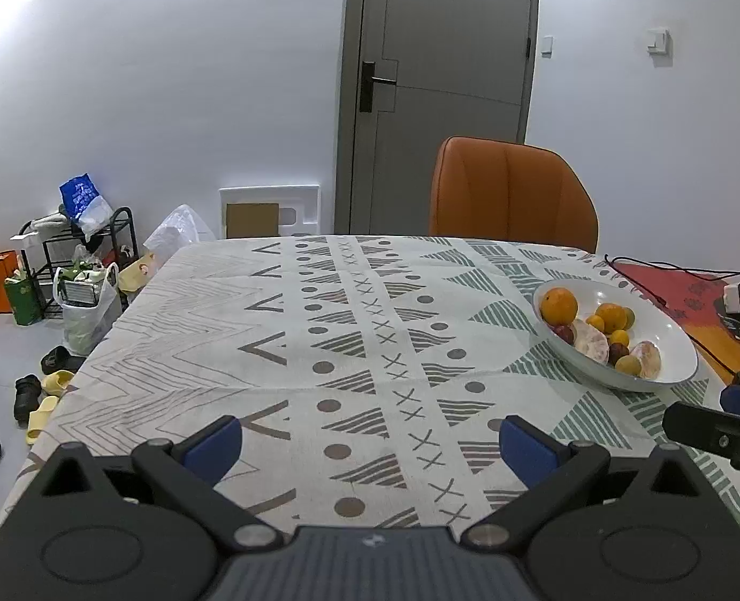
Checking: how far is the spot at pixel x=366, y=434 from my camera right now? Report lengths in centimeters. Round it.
The camera is 28cm from the spot at pixel x=366, y=434.
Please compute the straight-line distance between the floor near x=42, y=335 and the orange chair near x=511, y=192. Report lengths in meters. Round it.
roughly 2.13m
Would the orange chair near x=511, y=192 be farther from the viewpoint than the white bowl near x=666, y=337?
Yes.
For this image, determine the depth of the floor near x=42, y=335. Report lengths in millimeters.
The camera is 1505mm from the floor near x=42, y=335.
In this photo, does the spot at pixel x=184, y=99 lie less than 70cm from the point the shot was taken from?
No.
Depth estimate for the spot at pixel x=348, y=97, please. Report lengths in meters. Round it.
Close to 1.58m.
